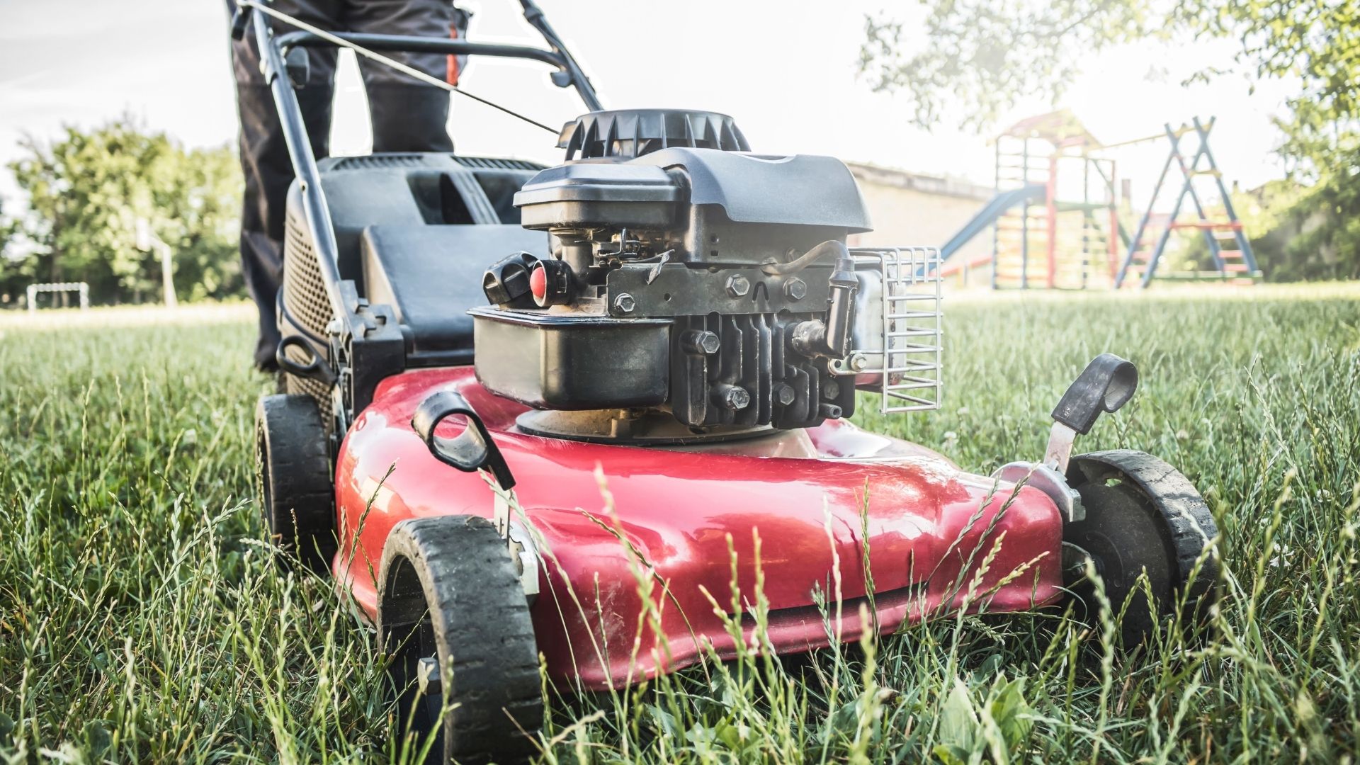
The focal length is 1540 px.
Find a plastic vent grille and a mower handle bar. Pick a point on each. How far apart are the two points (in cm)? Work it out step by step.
Plastic vent grille: pixel (305, 304), depth ~ 172.1 cm
Mower handle bar: pixel (437, 47), depth ~ 165.0 cm
Offset across the image ~ 31.4 cm
Depth offset = 172.1 - 165.0 = 7.1 cm
Total distance = sqrt(offset across the image**2 + depth offset**2) = sqrt(31.4**2 + 7.1**2) = 32.2 cm
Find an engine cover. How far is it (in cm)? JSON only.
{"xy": [678, 282], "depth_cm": 122.6}
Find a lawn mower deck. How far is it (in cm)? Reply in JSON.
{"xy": [697, 531], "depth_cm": 111.7}
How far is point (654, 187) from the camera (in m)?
1.211
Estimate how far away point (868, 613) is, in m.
1.134
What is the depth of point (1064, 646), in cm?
118.2
